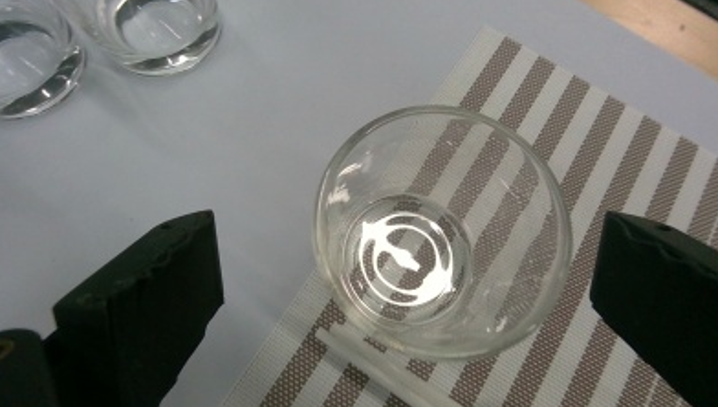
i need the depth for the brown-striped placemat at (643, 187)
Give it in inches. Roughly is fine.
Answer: 8
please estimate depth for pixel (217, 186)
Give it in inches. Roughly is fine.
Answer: 8
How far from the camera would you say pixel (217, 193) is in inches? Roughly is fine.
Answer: 8
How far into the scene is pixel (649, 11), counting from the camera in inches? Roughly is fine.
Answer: 10
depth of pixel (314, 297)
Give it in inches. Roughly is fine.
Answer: 7
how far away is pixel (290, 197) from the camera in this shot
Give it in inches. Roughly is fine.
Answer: 8
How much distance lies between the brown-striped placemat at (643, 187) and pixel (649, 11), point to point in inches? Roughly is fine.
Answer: 5
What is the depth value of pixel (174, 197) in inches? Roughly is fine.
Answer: 8
